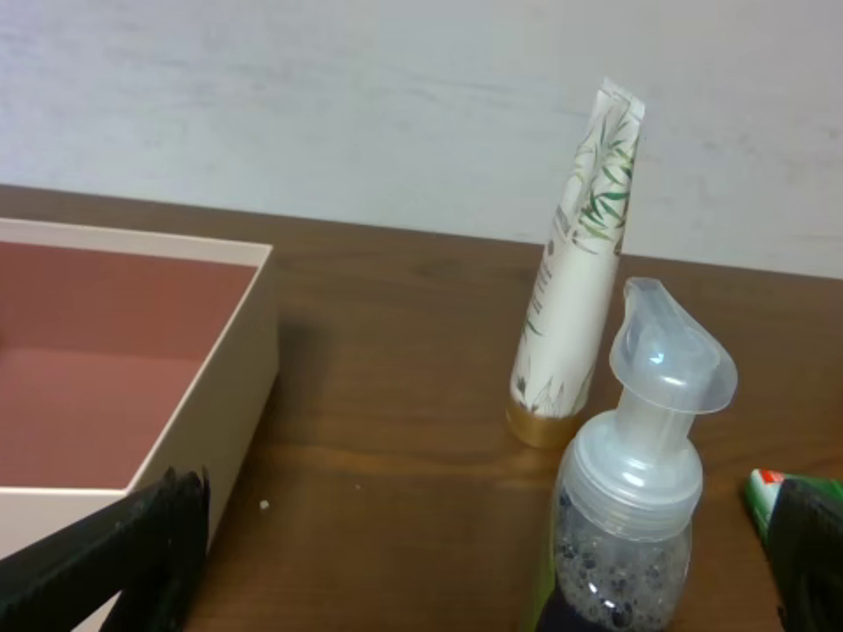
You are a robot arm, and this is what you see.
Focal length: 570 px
**Question:** Relative to the gripper, which way, right or left in the camera view, is the bottle @ (629,474)'s sideways misalignment?
**Answer:** Right.

**Question:** A robot ignoring depth compares the image sizes of the bottle @ (629,474) and the white leaf-printed tube @ (552,374). Would it underestimate or overestimate the true size of the bottle @ (629,474) relative to the white leaf-printed tube @ (552,374)?
**Answer:** Overestimate.

**Question:** Which side of the white leaf-printed tube @ (552,374) do I nudge, left or right, so it ends up farther from the middle of the image?
**Answer:** Left.

**Question:** To make 'the white leaf-printed tube @ (552,374) is ___ the camera than the bottle @ (629,474)' true, which would you put in the blank, closer to or farther from?
**Answer:** Farther from.

**Question:** If this photo were mirrored side-to-side, on which side of centre would the bottle @ (629,474) be: left or right?
**Answer:** Left.

